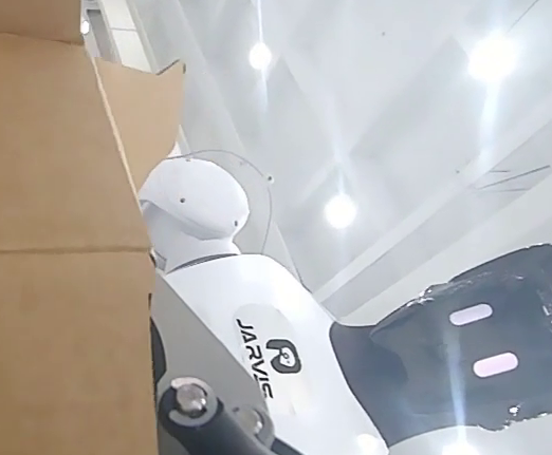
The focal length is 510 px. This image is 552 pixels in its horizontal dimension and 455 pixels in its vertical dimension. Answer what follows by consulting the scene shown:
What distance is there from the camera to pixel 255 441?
0.085 m

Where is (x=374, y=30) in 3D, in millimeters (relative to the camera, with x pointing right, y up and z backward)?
(849, 1760, -5044)

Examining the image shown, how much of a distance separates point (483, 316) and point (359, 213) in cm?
484.0

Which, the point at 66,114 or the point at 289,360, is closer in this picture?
the point at 66,114

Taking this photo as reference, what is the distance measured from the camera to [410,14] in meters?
4.849

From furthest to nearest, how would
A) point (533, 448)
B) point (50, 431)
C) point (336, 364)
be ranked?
point (533, 448) > point (336, 364) > point (50, 431)

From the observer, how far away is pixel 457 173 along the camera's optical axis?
4.820 meters

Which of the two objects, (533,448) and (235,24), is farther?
(235,24)

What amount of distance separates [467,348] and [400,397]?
83 millimetres

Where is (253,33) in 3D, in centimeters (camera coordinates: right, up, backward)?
(-25.4, 212.5, -583.2)

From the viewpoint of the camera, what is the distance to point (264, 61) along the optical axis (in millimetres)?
5713

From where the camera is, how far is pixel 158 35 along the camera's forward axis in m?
6.382

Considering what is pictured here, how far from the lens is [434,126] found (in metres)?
4.967

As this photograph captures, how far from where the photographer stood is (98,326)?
0.058 m

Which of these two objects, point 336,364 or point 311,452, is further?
point 336,364

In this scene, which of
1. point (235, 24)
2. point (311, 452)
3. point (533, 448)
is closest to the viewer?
point (311, 452)

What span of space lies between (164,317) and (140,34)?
7.049m

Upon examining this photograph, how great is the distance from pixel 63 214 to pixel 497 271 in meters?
0.564

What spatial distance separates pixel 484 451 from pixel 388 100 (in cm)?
303.3

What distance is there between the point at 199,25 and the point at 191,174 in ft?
20.152

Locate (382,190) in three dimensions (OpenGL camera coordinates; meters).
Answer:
(0.973, 0.341, -5.308)

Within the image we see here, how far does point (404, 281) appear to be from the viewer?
4.989 meters

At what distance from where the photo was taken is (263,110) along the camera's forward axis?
5813 mm
